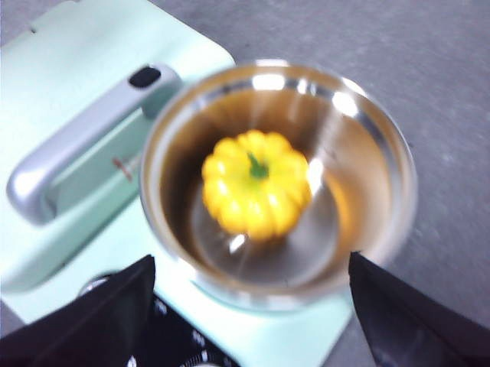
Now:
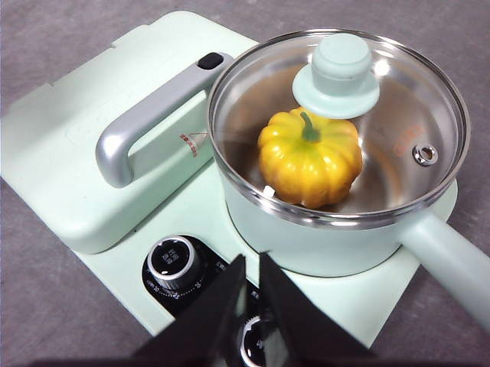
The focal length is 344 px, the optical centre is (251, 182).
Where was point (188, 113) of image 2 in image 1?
[122, 131]
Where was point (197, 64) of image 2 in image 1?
[129, 81]
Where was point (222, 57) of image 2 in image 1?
[160, 72]
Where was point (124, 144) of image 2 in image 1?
[40, 183]
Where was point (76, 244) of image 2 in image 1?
out of view
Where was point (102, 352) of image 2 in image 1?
out of view
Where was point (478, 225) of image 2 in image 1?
[419, 242]
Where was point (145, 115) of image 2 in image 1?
[65, 148]
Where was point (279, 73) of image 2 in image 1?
[225, 97]
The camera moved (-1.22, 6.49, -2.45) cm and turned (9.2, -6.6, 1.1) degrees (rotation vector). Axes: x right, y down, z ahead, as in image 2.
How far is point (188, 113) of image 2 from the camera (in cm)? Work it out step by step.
Match in image 1: (122, 131)
Lens distortion: small
With the camera's turn undone = (122, 131) rotated by (-9.2, 6.6, -1.1) degrees = (166, 189)
Shift in y = 189 − 113 = 76 px
Pixels from centre = 189 − 182 = 7 px
Depth = (focal length × move down − pixels from centre × move ahead) / shift = (344 × 6.49 − 7 × (-2.45)) / 76 = (2232.56 − (-17.15)) / 76 = 2249.71 / 76 = 29.6 cm
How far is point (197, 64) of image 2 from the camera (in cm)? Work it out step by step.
Match in image 1: (129, 81)
Lens distortion: small
With the camera's turn undone = (129, 81) rotated by (-9.2, 6.6, -1.1) degrees = (174, 143)
Shift in y = 143 − 64 = 79 px
Pixels from centre = 143 − 182 = -39 px
Depth = (focal length × move down − pixels from centre × move ahead) / shift = (344 × 6.49 − (-39) × (-2.45)) / 79 = (2232.56 − 95.55) / 79 = 2137.01 / 79 = 27.1 cm
